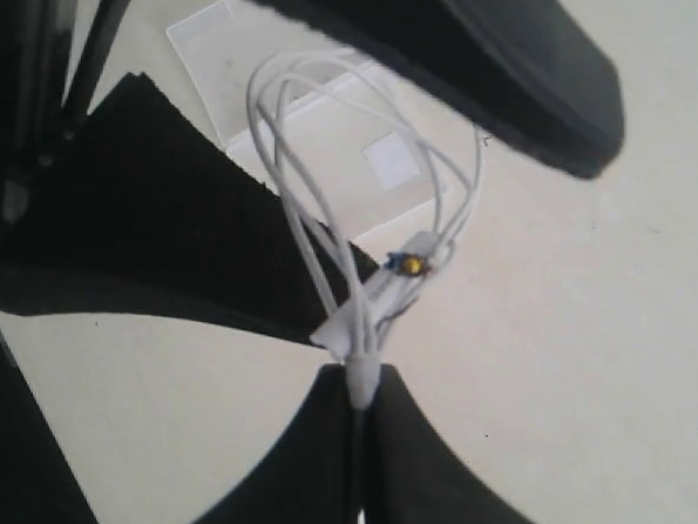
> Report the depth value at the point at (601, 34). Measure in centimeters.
around 34.7 centimeters
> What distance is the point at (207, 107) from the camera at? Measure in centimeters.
around 38.3 centimeters
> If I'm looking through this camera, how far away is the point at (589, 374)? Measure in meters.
around 0.313 meters
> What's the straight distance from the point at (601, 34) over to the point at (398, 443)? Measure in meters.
around 0.340 meters
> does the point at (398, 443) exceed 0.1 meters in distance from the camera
nope
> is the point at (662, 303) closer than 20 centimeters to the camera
nope
